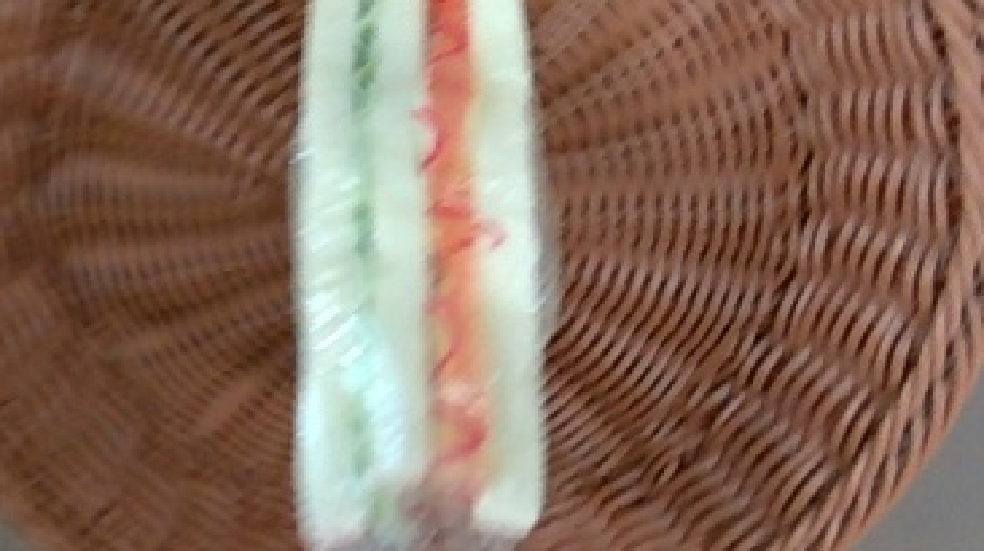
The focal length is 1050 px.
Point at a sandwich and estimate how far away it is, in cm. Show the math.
Position in the image: (418, 256)
Opposite edges: (295, 256), (545, 254)
Span in pixels = √((545 − 295)² + (256 − 254)²) = 250 px
True span ≈ 5.2 cm
Distance = focal length × true span / span in pixels = 1050 × 5.2 / 250 = 21.8 cm
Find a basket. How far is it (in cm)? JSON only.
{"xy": [76, 176], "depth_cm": 30.9}
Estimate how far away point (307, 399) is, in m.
0.213
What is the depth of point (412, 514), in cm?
20.5
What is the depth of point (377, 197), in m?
0.221
